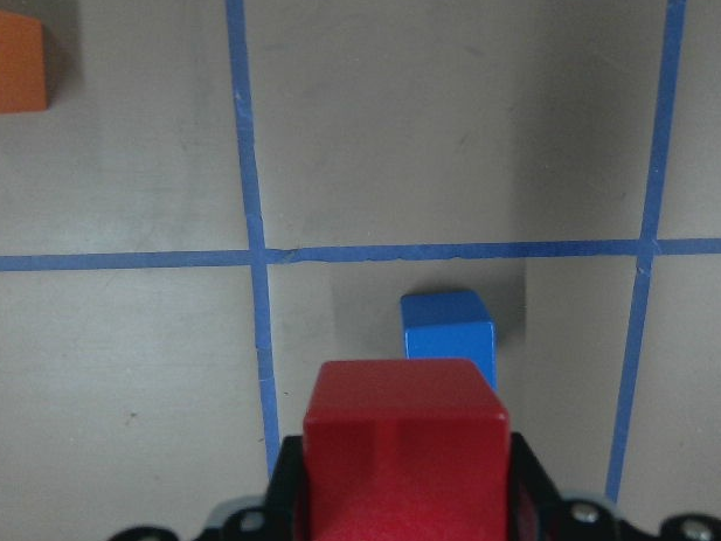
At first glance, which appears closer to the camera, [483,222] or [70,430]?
[483,222]

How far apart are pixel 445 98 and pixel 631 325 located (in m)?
0.19

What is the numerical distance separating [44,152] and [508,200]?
27.4 centimetres

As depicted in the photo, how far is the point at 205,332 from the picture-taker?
0.35 m

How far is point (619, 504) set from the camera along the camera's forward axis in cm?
38.5

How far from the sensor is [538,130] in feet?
1.01

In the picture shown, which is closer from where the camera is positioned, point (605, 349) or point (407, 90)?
point (407, 90)

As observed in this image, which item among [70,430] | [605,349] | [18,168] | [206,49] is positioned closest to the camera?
[206,49]

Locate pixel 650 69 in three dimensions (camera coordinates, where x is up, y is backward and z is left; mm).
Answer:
(112, -297, -161)

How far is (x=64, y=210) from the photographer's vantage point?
0.33 m

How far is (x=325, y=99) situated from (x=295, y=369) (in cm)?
17.2

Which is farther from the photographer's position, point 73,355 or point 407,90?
point 73,355

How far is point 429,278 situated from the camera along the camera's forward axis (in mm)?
336

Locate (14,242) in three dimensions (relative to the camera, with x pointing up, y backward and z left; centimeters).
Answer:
(1.7, -33.3, 21.3)

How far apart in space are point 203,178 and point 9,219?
12.3 cm

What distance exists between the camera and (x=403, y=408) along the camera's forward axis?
0.14 m

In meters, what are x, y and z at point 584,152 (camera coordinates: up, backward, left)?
(0.069, -0.311, -0.130)

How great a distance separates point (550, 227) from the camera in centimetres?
32.5

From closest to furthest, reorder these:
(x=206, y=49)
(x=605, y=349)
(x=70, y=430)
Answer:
(x=206, y=49), (x=605, y=349), (x=70, y=430)

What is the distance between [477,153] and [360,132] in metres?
0.07

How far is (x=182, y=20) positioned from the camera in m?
0.29

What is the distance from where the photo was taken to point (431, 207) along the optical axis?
0.32 meters

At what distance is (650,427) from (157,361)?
334 millimetres
